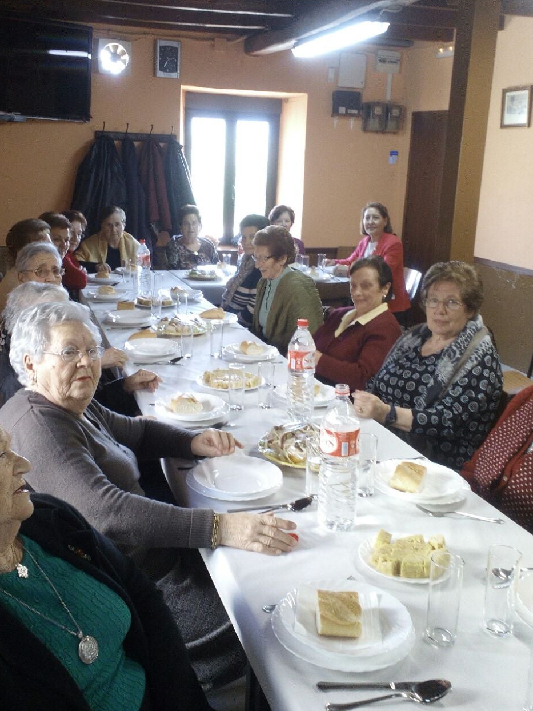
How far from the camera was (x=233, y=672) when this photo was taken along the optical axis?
1.72m

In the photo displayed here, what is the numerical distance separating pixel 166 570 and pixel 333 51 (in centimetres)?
672

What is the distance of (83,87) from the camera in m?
6.40

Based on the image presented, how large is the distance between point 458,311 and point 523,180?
3940mm

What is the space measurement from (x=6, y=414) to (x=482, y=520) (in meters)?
1.23

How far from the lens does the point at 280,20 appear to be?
20.2 feet

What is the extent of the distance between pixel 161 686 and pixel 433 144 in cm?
707

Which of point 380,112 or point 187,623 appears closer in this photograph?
point 187,623

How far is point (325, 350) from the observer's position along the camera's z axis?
3.43 meters

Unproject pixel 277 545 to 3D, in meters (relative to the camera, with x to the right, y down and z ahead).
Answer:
(0.02, 0.42, 1.54)

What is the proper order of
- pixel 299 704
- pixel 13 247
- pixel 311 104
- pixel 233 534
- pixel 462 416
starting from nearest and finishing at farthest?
1. pixel 299 704
2. pixel 233 534
3. pixel 462 416
4. pixel 13 247
5. pixel 311 104

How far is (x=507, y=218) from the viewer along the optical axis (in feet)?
20.3

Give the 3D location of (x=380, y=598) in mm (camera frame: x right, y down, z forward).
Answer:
(212, 454, 1299)

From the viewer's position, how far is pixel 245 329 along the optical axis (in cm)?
375

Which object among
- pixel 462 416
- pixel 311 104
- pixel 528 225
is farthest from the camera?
pixel 311 104

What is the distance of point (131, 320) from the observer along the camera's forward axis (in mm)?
3844

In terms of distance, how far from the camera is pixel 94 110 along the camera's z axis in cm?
685

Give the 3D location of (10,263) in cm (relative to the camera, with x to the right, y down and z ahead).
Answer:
(-159, -57, 419)

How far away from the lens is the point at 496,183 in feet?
20.6

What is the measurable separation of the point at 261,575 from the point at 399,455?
0.78 meters

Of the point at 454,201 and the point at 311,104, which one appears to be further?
the point at 311,104

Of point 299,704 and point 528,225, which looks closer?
point 299,704

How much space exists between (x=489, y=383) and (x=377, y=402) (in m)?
0.41
